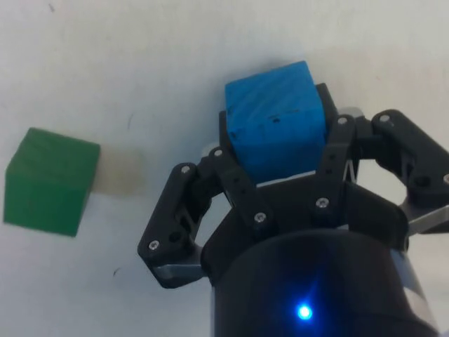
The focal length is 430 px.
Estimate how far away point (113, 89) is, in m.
0.286
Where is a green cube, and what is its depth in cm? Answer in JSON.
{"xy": [50, 171], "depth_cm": 27.8}
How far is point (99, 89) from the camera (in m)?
0.286
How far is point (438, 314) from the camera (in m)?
0.469
